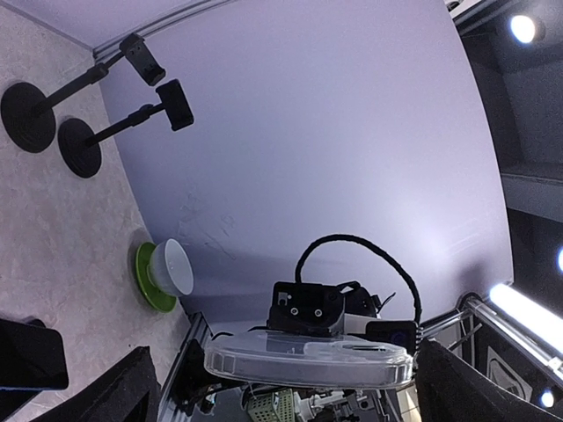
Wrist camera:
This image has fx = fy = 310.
Q: How should I move, left or right, to get my gripper in line with the phone at x=32, y=351?
A: In the photo, the phone at x=32, y=351 is found to the left of the gripper.
Q: How much reach is still needed along the approach axis to get level with the phone at x=32, y=351 in cm? A rough figure will do.
A: Counting only the direction the gripper points, the phone at x=32, y=351 is ahead of the jaw tips by 8 cm.
Q: Looking through the gripper camera, what's the vertical distance between the gripper's aim line and the phone at x=32, y=351 in cm? A rough figure will do.
A: In the gripper frame, the vertical correction needed to align with the phone at x=32, y=351 is 14 cm down.
